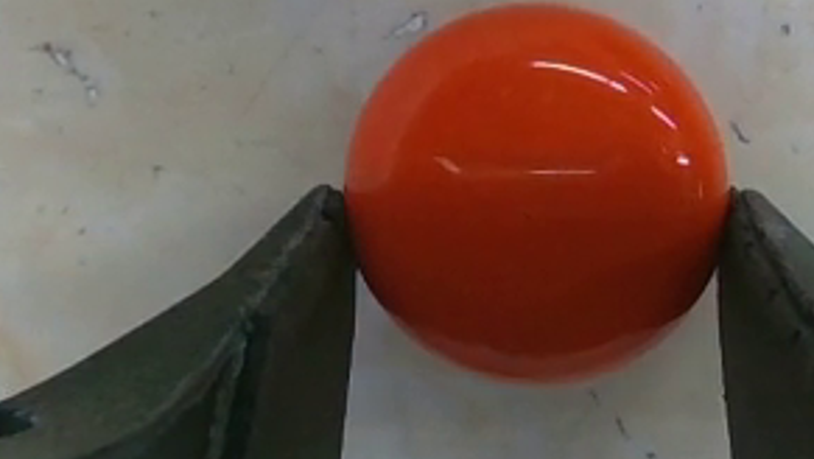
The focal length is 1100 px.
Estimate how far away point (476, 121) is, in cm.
13.1
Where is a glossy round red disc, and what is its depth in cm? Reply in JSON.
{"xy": [538, 172], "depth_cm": 13.0}
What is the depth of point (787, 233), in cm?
12.8
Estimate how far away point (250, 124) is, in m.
0.160
